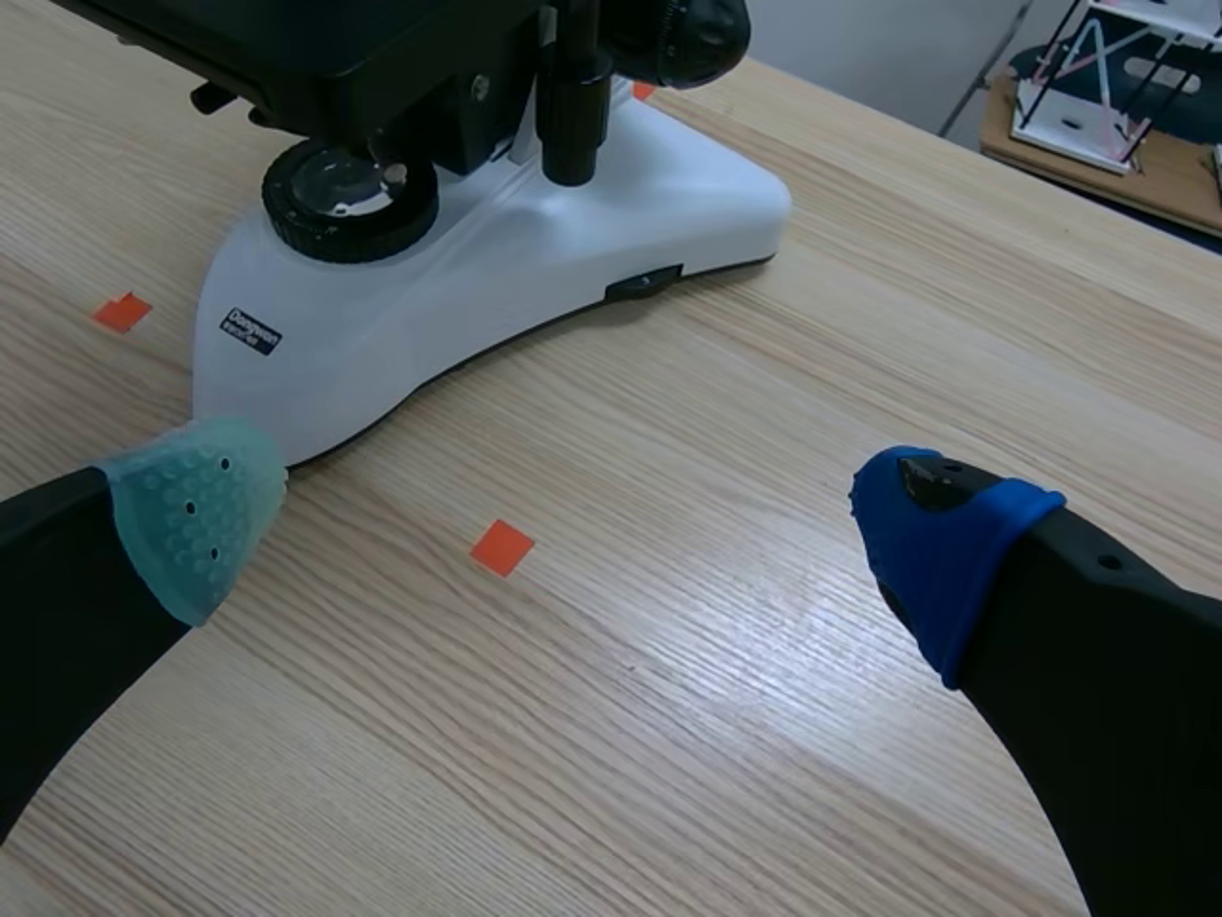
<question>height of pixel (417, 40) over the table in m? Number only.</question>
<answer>0.175</answer>
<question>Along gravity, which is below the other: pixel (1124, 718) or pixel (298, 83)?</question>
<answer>pixel (298, 83)</answer>
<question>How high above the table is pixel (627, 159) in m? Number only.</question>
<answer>0.057</answer>
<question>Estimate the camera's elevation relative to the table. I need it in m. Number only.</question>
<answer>0.280</answer>
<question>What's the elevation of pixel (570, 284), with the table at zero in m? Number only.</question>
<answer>0.033</answer>
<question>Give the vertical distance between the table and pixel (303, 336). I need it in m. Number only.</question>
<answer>0.058</answer>
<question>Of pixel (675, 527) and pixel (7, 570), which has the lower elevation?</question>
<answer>pixel (675, 527)</answer>
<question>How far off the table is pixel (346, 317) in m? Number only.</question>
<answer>0.062</answer>
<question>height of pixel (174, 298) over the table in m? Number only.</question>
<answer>0.000</answer>
